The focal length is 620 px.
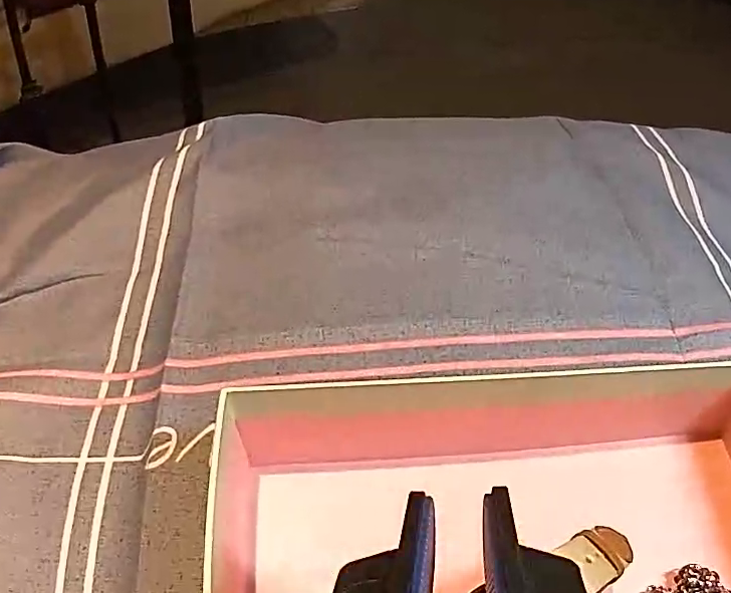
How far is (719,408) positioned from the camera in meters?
0.214

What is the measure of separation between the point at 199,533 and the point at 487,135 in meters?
0.298

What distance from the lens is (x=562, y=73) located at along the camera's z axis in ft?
5.298

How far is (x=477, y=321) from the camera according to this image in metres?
0.277

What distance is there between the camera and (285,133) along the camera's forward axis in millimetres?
393

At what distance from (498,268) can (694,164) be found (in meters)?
0.182

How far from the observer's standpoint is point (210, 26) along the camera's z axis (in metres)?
1.195

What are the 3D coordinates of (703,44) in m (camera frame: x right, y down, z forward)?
(1.204, -0.972, 1.901)

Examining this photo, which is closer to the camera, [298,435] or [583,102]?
[298,435]

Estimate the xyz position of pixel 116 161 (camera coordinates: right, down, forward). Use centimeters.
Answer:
(-16.9, -9.2, 38.5)

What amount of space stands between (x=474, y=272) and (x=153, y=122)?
4.043ft

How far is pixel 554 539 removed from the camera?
201 millimetres

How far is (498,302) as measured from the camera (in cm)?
28.4

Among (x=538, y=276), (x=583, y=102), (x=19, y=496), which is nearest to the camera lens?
(x=19, y=496)

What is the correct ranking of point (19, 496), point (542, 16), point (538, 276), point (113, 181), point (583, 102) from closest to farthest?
1. point (19, 496)
2. point (538, 276)
3. point (113, 181)
4. point (583, 102)
5. point (542, 16)

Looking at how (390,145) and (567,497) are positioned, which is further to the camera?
(390,145)

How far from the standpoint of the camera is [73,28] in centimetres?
109.6

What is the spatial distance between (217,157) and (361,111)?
1135 mm

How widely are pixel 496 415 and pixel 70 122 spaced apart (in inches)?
50.00

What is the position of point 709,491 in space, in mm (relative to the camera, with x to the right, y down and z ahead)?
(136, 77, 209)

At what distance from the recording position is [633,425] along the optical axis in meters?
0.219

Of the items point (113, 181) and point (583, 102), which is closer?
point (113, 181)

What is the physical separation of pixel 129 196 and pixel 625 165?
0.304 metres
